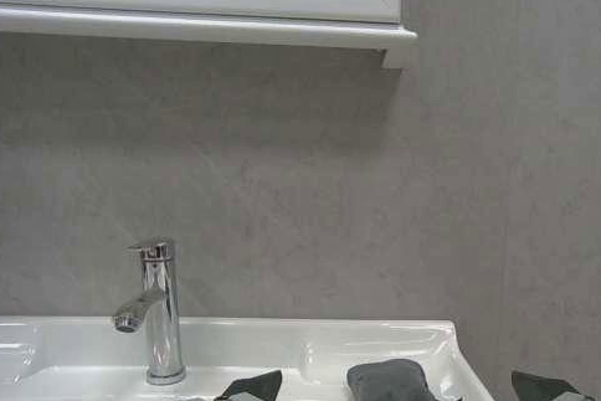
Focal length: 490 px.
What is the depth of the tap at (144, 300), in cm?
65.6
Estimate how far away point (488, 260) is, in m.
0.730
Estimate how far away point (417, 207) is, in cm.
71.0
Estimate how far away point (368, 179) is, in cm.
69.9
